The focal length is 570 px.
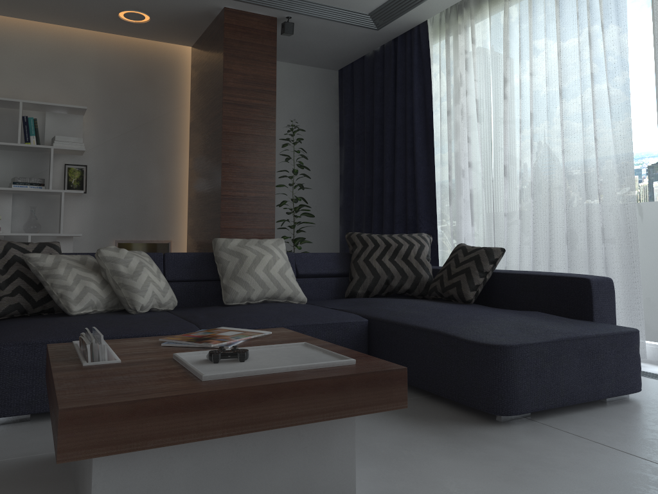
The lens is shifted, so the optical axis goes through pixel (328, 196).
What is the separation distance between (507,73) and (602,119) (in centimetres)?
84

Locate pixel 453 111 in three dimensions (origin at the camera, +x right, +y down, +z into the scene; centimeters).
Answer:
(101, -68, 459)

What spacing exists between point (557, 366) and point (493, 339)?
27cm

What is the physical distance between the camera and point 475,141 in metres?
4.37

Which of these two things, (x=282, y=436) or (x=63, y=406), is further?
(x=282, y=436)

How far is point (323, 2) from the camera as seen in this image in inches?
176

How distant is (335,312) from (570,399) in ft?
3.80

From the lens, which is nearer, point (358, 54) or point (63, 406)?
point (63, 406)

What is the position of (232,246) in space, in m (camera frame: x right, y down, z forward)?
(-0.56, 0.29, 3.32)

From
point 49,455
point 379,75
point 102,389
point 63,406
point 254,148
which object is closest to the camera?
point 63,406

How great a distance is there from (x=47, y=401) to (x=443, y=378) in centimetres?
152

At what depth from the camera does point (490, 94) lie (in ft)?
13.9

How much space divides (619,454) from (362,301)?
5.55ft

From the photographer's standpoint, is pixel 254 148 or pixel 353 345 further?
pixel 254 148

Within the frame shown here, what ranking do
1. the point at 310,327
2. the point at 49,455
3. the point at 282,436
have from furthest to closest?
the point at 310,327 → the point at 49,455 → the point at 282,436

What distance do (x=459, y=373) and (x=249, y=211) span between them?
261 centimetres

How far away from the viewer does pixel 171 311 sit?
302 cm

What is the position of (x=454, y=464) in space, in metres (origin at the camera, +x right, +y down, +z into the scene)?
(0.37, 0.80, 1.69)

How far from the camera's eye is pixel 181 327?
95.5 inches

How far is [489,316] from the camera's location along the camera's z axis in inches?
103

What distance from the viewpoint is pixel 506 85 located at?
4030mm

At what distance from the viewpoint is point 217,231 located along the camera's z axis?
445cm

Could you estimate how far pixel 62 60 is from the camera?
503 centimetres
